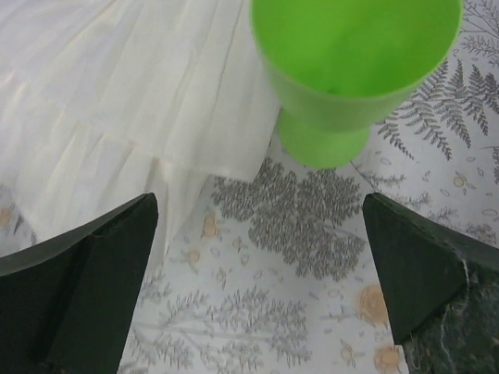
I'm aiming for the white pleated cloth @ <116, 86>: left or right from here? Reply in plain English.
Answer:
The white pleated cloth @ <116, 86> is positioned to the gripper's left.
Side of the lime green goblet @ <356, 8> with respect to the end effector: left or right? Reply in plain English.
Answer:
The side of the gripper that the lime green goblet @ <356, 8> is on is the right.
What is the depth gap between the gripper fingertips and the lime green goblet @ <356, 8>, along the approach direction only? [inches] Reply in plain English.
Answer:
To be level with the lime green goblet @ <356, 8>, the gripper must still advance 3.9in.
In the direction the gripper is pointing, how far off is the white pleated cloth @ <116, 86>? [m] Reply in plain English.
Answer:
Projected onto the approach axis, the distance from the fingertips to the white pleated cloth @ <116, 86> comes to 0.132m.
